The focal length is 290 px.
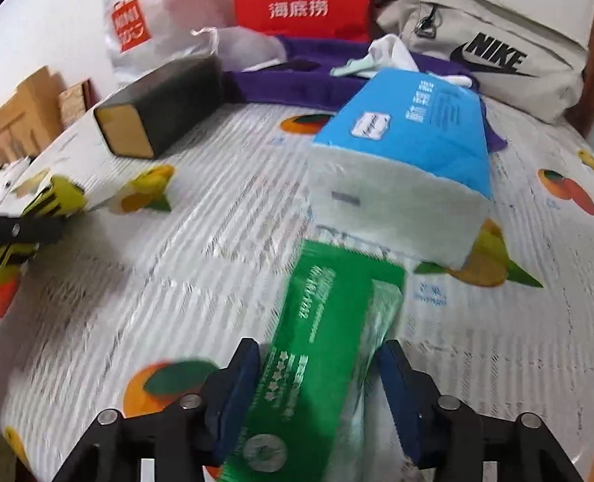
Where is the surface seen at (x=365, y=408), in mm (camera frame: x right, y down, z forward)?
(27, 67, 101)

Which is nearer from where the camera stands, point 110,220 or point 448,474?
point 448,474

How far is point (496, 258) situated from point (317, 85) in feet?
0.716

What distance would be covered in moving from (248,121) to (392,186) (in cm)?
19.0

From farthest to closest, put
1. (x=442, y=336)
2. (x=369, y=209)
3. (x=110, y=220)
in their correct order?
1. (x=110, y=220)
2. (x=369, y=209)
3. (x=442, y=336)

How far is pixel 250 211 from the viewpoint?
17.9 centimetres

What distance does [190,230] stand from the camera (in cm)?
17.3

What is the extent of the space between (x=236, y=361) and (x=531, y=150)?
346 millimetres

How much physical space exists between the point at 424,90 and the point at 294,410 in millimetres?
202

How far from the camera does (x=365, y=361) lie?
11.1 centimetres

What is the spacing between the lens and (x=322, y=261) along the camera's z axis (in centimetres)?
14.1

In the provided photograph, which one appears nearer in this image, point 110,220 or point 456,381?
point 456,381

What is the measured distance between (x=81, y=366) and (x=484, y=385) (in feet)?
0.679

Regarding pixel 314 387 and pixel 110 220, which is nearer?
pixel 314 387

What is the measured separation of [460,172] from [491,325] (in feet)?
0.255

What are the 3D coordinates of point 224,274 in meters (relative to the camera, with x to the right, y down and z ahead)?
(-0.038, 0.017, 0.149)

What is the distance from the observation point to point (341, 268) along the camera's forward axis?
0.448 ft

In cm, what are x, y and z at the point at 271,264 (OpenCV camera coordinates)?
(-1.3, 1.2, 15.1)

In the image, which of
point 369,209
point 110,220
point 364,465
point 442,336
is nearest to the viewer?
point 364,465

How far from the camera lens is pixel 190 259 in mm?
157

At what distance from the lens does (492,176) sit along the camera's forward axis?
0.645 feet

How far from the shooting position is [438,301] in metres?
0.129

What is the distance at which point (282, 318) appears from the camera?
0.125 metres
